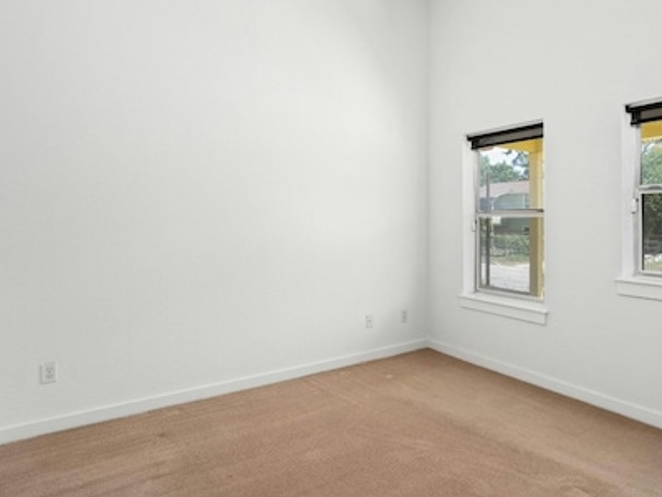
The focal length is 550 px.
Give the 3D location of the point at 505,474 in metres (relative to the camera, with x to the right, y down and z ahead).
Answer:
(0.87, 1.12, 2.67)

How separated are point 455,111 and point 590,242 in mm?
1751

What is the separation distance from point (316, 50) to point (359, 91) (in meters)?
0.49

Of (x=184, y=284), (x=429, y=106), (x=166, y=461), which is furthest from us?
(x=429, y=106)

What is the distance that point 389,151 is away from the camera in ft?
15.8

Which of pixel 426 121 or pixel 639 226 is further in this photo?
pixel 426 121

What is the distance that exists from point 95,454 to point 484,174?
343 cm

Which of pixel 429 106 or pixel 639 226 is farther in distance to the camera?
pixel 429 106

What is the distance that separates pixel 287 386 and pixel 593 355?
2.21 m

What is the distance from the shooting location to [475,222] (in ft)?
15.4

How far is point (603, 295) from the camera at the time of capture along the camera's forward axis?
339 cm

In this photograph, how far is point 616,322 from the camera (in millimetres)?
3310

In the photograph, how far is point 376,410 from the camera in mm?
3657

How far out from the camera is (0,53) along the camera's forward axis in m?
3.46

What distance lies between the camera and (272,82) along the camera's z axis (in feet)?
14.0

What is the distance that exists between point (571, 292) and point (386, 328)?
1.76m

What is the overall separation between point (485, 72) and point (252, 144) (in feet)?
6.28

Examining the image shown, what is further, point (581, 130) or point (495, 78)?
point (495, 78)

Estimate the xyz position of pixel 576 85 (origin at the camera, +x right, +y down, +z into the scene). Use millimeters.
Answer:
(1632, -1082, 3497)

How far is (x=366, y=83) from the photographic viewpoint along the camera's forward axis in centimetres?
469

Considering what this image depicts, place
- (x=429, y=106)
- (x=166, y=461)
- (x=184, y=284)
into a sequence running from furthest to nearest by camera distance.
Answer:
(x=429, y=106) → (x=184, y=284) → (x=166, y=461)

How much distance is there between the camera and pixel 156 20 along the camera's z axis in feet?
12.7

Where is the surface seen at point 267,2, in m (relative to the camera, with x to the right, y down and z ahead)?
(-0.46, -1.83, 4.22)
